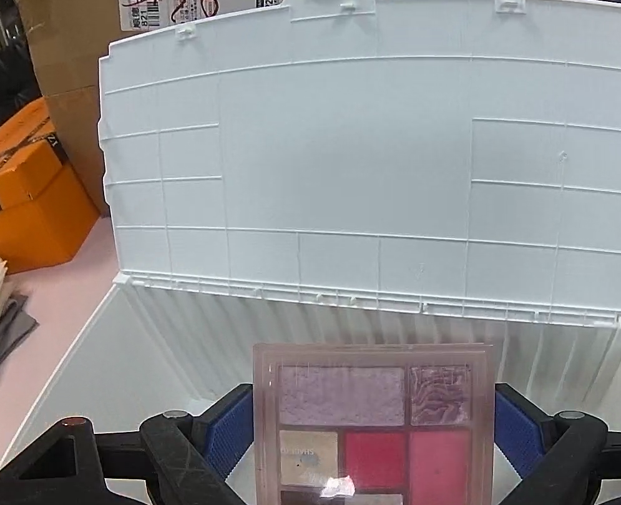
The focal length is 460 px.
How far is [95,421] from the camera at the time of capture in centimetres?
17.9

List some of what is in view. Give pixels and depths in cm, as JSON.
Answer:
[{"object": "eyeshadow palette", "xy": [375, 437], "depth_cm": 12.2}, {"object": "white storage box", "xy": [573, 361], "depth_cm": 14.5}]

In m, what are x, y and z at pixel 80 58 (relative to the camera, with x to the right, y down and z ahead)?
(-0.181, -0.150, 0.308)

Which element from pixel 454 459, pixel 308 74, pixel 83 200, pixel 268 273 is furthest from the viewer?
pixel 83 200

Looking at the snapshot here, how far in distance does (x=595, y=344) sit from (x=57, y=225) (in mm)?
421

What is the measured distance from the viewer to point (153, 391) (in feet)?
0.720

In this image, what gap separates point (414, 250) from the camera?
150 millimetres

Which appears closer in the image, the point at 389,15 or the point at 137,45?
the point at 389,15

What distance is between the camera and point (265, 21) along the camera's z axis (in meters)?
0.145

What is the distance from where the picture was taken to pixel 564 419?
8.7 cm

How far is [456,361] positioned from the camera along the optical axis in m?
0.125

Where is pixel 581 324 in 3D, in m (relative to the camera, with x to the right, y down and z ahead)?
(0.089, 0.023, 0.133)

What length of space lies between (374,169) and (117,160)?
11.0 centimetres

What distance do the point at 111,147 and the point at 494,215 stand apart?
154mm

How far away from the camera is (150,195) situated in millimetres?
183

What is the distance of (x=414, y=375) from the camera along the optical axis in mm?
126

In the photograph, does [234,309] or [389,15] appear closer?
[389,15]

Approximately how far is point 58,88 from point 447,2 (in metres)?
0.343
